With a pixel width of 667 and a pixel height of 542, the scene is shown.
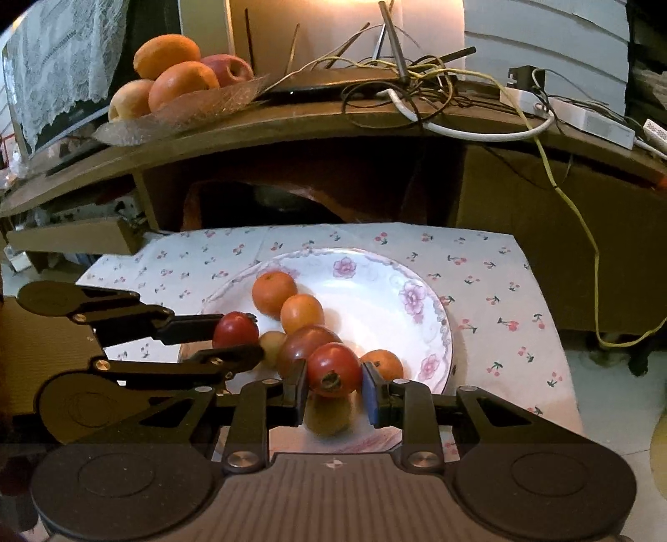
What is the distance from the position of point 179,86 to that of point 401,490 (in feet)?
1.183

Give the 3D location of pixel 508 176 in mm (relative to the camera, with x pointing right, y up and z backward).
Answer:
(176, 120, -265)

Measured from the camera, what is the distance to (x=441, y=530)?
36 mm

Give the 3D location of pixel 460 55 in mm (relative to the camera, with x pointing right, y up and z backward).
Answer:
(211, 405, -378)

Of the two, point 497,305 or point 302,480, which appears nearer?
point 302,480

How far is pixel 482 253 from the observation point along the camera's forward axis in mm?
282

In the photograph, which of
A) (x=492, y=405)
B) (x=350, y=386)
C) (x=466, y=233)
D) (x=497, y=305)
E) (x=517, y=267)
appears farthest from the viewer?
(x=466, y=233)

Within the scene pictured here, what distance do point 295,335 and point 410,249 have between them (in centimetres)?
16.9

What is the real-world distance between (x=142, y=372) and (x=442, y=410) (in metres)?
0.117

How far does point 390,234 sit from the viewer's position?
12.32 inches

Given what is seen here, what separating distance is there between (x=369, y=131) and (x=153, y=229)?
0.334 metres

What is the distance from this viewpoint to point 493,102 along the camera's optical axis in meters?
0.380

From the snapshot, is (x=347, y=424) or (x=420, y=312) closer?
(x=347, y=424)

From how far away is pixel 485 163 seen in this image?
266 millimetres

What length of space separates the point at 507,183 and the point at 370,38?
466 mm

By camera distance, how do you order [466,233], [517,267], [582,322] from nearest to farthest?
[517,267], [466,233], [582,322]

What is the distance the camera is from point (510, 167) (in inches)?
10.16

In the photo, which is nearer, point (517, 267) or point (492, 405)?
point (492, 405)

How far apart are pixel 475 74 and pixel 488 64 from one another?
0.285 metres

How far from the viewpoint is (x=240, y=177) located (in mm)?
388

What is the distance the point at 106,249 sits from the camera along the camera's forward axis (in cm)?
37.0

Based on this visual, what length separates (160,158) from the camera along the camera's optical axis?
290 mm

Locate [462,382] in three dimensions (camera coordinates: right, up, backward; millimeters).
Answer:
(85, -60, -190)
